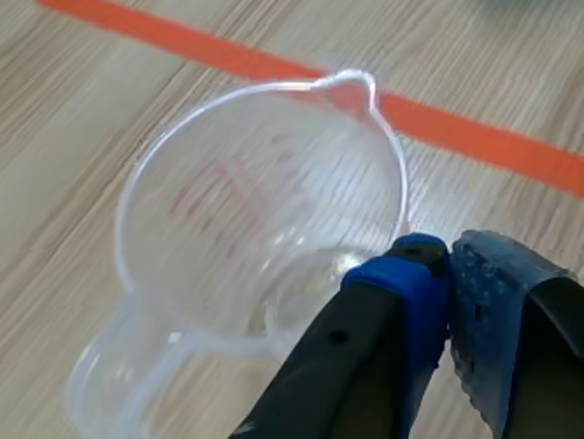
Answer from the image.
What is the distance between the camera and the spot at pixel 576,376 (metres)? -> 0.080
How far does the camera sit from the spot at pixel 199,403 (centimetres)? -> 28.2
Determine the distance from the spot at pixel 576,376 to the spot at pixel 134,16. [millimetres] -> 397
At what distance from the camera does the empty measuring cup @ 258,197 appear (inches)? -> 10.7
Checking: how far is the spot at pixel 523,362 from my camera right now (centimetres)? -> 9.6
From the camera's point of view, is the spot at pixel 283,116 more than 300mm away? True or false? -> false
